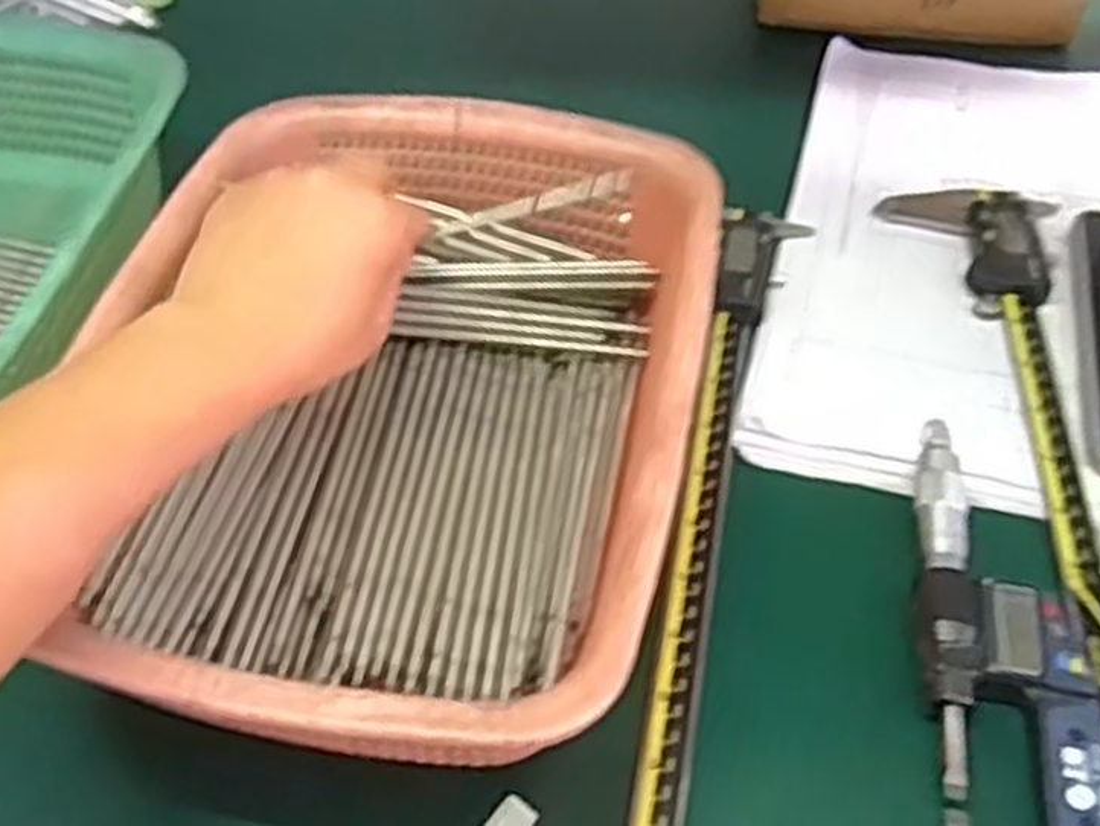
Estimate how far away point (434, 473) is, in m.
0.42
